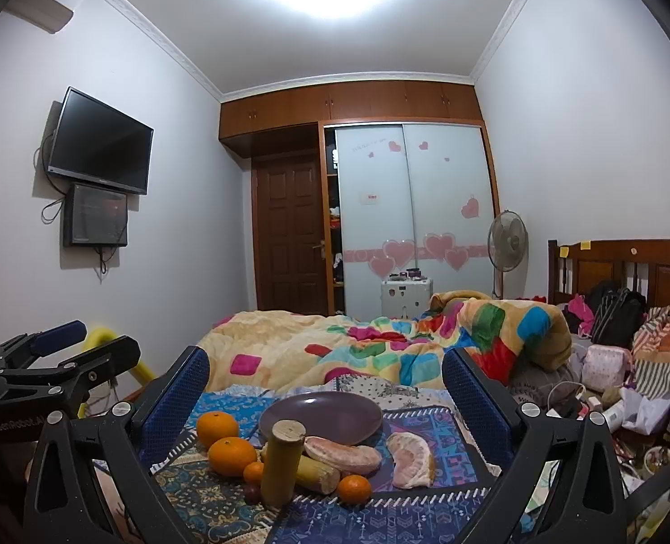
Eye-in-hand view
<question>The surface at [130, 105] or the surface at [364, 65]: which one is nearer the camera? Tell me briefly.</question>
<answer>The surface at [130, 105].</answer>
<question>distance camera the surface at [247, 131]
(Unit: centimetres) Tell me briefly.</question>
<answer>Roughly 233 cm.</answer>
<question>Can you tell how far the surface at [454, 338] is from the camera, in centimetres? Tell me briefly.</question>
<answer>92 cm.</answer>
